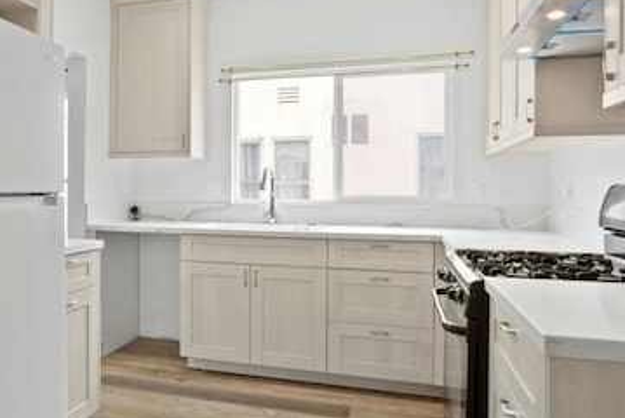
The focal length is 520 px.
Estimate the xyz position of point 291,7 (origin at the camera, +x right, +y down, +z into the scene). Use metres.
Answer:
(-0.16, -1.44, 3.65)

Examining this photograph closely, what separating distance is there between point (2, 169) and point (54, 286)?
457 millimetres

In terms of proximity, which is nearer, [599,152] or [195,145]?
[599,152]

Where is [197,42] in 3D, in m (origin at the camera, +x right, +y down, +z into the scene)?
(-0.82, -1.18, 3.53)

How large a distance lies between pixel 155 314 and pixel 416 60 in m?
2.59

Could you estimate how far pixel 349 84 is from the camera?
368 cm

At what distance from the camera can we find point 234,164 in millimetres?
3787

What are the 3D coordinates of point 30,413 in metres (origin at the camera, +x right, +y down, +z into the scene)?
(-0.90, 0.65, 1.54)

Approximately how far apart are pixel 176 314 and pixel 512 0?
289 centimetres

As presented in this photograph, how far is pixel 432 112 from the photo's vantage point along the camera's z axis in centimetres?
361

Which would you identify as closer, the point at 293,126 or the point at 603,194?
the point at 603,194

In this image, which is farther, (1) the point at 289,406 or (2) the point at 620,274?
(1) the point at 289,406

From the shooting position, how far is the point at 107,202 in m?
3.44

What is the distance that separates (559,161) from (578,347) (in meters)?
2.50

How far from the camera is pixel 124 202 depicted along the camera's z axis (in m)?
3.71

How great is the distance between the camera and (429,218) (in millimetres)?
3579

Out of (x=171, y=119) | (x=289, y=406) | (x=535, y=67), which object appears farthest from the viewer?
(x=171, y=119)

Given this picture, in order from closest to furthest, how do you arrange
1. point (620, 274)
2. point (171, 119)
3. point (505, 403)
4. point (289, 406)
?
point (505, 403) < point (620, 274) < point (289, 406) < point (171, 119)

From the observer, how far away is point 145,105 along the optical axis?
3441 mm

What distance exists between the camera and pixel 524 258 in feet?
6.71

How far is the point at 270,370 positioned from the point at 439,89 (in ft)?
6.94

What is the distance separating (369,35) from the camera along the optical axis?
3.57 meters

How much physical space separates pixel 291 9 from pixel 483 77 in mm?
1352
